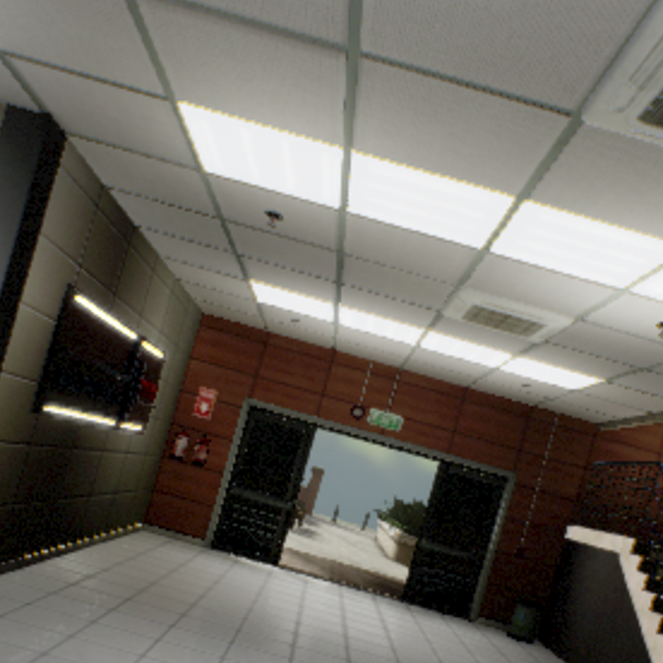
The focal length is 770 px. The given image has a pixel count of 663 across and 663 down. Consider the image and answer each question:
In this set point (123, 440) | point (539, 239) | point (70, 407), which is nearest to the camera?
point (539, 239)

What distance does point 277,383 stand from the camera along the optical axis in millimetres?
11290

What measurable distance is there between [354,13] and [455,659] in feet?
21.3

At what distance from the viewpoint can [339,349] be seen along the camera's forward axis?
11194mm

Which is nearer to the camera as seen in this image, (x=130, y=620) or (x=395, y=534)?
(x=130, y=620)

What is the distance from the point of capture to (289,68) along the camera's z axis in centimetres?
383

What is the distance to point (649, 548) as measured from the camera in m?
8.56

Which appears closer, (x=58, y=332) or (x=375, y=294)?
(x=58, y=332)

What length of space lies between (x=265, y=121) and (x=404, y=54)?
4.01 feet

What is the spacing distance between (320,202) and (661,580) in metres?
5.51

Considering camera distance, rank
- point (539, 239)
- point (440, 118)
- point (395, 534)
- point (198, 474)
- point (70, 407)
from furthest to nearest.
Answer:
point (395, 534)
point (198, 474)
point (70, 407)
point (539, 239)
point (440, 118)

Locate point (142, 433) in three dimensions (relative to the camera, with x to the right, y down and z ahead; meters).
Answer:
(-2.34, 1.32, 9.46)

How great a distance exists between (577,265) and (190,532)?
7554mm

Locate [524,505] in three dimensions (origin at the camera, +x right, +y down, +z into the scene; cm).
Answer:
(283, 260, 1098)

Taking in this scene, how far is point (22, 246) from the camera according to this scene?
17.4ft

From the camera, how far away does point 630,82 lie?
307cm

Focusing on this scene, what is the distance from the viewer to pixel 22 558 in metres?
6.49

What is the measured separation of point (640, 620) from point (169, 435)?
6.78 metres

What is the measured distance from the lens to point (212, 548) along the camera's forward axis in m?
10.9

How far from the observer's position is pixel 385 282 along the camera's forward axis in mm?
6949

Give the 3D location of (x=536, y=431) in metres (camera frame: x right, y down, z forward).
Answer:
(3.01, 1.52, 11.18)

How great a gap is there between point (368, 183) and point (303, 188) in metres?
0.57

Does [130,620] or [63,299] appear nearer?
[130,620]
